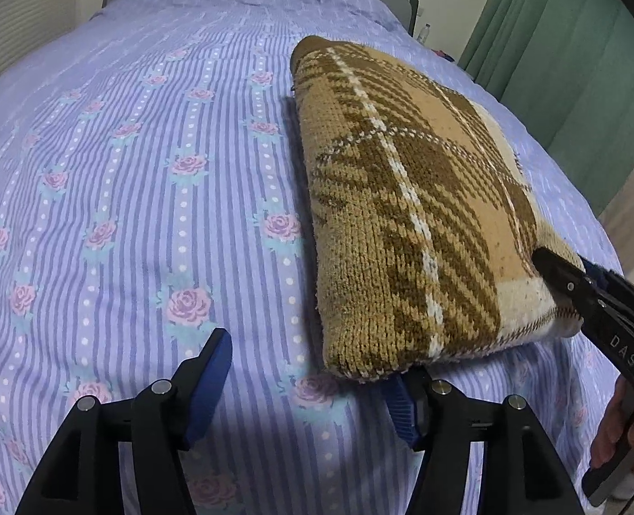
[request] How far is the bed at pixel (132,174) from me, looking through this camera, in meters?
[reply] Approximately 0.129 meters
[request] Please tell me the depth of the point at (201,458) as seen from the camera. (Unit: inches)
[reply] Approximately 2.9 inches
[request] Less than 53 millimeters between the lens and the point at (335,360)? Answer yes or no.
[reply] No
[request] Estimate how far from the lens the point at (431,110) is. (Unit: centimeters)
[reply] Approximately 13.3 centimeters
